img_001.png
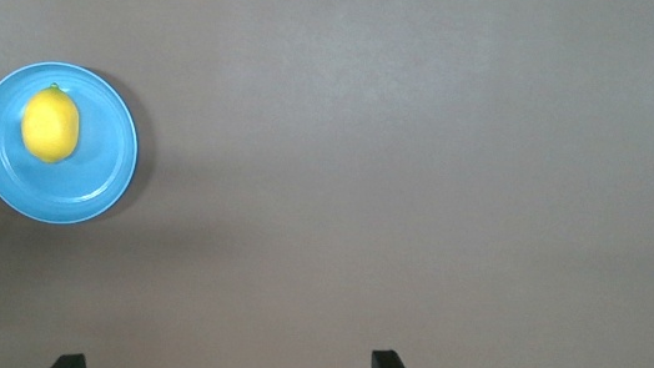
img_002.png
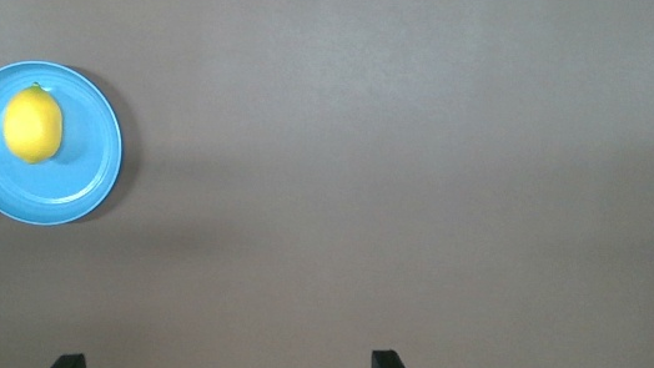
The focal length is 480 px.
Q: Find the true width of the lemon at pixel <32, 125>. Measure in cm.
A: 6.7 centimetres, roughly.
